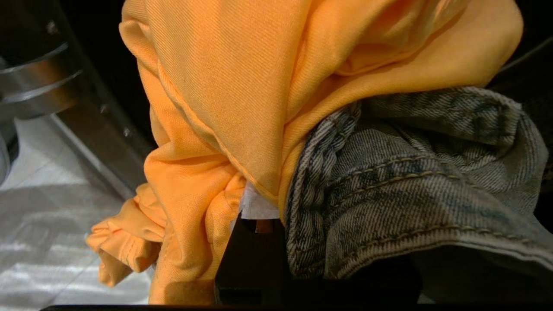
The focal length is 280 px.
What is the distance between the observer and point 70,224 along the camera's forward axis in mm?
673

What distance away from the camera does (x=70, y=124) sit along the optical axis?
310 mm

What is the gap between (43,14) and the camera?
9.43 inches

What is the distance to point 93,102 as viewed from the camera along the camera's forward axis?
0.316 m

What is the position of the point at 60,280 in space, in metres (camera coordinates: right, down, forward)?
(-0.473, 0.273, 0.600)

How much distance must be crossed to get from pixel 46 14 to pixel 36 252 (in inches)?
24.70

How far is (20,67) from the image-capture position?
0.238 m

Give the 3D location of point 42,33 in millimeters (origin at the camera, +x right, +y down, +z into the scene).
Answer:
(-209, -109, 244)

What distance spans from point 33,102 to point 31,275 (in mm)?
553

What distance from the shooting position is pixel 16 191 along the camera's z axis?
71.8cm

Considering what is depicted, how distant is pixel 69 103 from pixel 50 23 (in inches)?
3.22

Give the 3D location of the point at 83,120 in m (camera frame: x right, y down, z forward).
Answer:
(-0.222, -0.040, 0.315)

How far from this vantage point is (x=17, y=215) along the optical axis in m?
0.680

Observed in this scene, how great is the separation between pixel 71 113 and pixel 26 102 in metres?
0.049

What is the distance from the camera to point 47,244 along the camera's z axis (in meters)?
0.644

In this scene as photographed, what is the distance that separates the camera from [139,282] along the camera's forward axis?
607mm
